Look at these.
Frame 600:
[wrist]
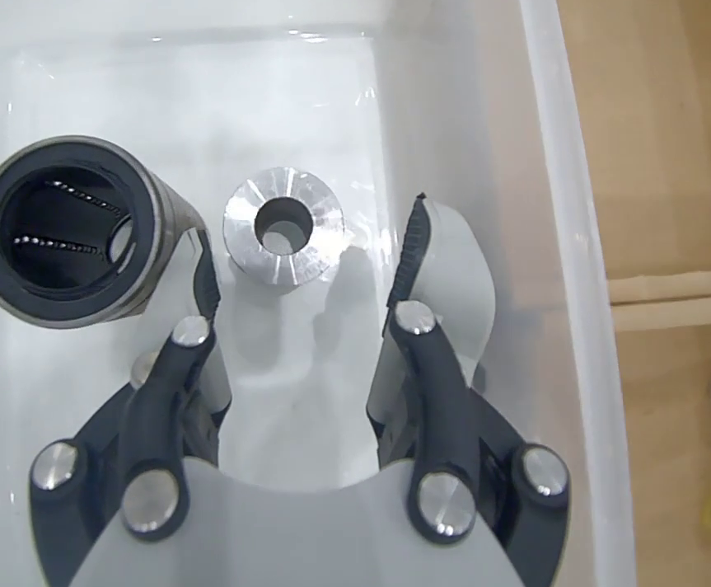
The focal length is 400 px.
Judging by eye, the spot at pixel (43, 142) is 4 in from the camera.
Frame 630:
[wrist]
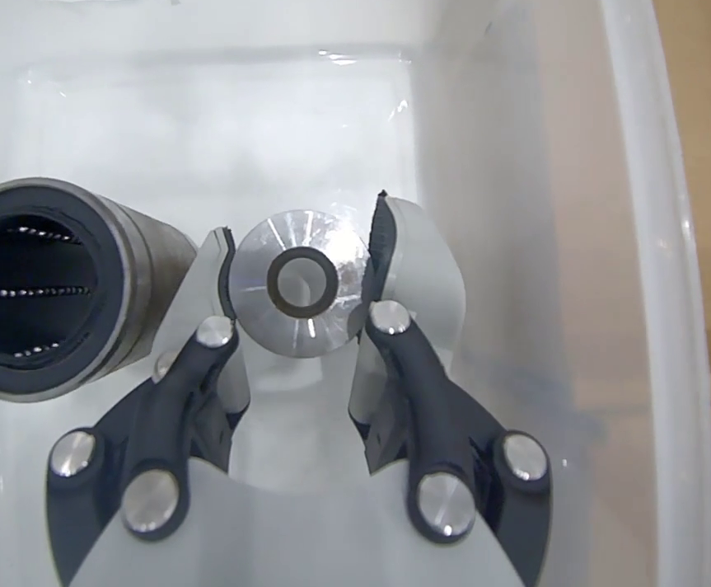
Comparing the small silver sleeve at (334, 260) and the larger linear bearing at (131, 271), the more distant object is the small silver sleeve.
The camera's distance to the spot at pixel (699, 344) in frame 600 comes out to 8 in.
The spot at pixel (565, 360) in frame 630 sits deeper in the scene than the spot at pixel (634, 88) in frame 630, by 1 in.
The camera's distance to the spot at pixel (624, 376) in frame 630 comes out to 3 in.
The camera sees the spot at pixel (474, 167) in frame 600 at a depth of 5 in.
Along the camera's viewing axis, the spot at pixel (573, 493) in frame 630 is 4 in out.
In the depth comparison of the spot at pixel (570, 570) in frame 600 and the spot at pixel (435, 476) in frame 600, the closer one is the spot at pixel (435, 476) in frame 600.
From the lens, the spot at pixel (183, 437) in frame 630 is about 3 in away.
